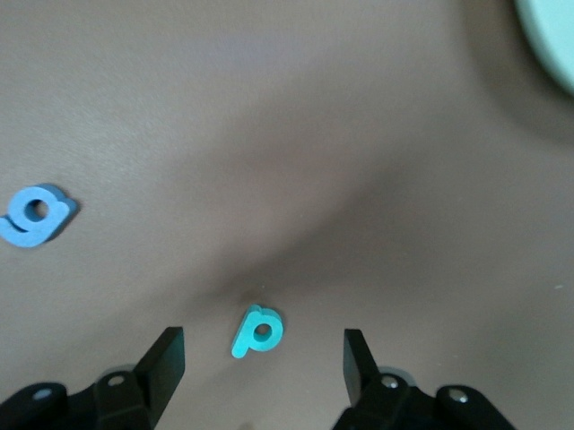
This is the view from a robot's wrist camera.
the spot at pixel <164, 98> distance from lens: 17.7 centimetres
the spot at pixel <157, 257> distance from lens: 19.2 centimetres
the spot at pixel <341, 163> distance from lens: 19.8 centimetres
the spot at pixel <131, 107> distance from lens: 17.5 centimetres
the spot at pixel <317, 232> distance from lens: 20.4 centimetres
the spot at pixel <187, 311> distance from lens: 20.1 centimetres
